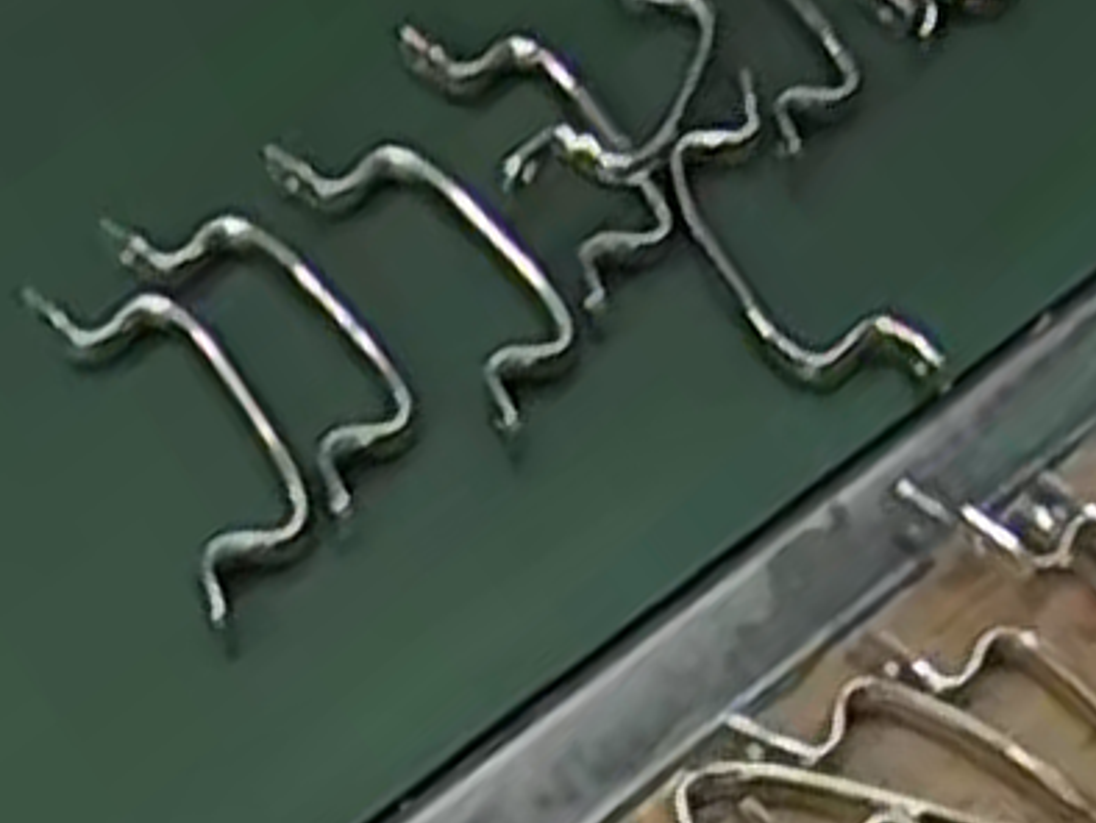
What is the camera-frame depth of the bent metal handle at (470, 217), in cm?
61.9
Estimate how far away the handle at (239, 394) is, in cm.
58.1
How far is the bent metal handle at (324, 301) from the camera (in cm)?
60.2
